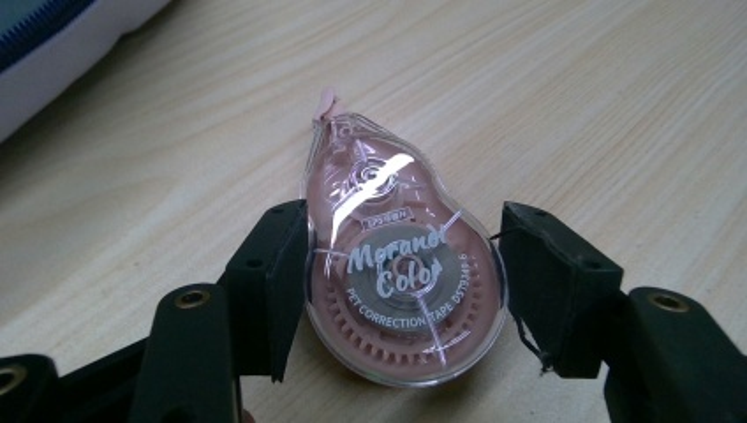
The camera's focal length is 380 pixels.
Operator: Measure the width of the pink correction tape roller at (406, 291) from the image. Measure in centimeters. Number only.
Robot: 4
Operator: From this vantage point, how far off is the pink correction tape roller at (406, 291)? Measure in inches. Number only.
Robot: 3
